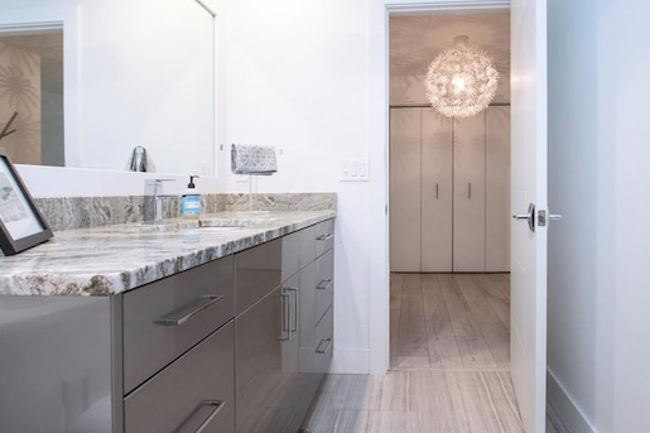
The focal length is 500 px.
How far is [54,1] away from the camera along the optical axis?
143cm

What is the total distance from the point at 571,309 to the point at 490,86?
251 cm

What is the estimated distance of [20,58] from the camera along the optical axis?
1.31m

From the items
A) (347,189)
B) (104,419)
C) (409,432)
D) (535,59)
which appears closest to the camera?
(104,419)

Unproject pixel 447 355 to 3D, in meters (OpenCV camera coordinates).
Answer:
(0.72, 0.82, 3.01)

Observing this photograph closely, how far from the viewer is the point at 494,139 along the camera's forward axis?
582cm

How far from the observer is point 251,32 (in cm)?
279

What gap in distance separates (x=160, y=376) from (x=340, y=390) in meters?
1.86

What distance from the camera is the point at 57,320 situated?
67 cm

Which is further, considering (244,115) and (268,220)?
(244,115)

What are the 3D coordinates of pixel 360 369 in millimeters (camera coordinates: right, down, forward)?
(190, 836, 2764)

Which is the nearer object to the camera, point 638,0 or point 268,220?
point 638,0

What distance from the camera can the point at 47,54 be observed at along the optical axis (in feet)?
4.65

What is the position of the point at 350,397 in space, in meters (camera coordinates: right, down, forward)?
(0.12, 0.87, 2.44)

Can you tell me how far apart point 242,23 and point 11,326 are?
2461 millimetres

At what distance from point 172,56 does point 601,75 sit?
176cm

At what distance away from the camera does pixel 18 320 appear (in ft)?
2.22

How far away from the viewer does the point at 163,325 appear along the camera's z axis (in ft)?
2.63

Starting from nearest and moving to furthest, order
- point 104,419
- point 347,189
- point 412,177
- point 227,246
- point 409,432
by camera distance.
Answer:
point 104,419 → point 227,246 → point 409,432 → point 347,189 → point 412,177

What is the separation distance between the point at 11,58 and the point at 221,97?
150cm

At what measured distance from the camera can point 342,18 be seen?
8.92ft

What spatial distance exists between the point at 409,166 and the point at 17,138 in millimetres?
5044

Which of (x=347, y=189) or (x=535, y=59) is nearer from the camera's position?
(x=535, y=59)
